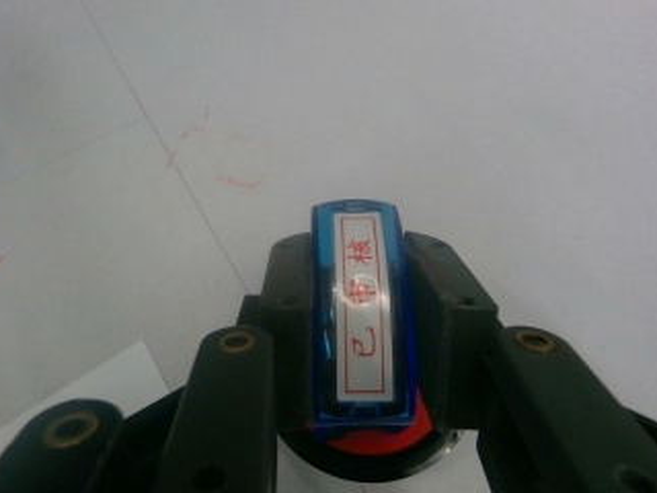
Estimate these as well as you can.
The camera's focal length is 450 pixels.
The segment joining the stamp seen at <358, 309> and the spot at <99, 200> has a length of 0.14 m.
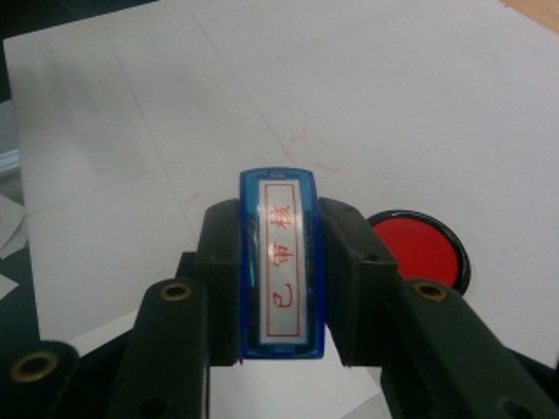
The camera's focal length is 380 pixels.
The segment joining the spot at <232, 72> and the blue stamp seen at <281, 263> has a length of 0.31 m.
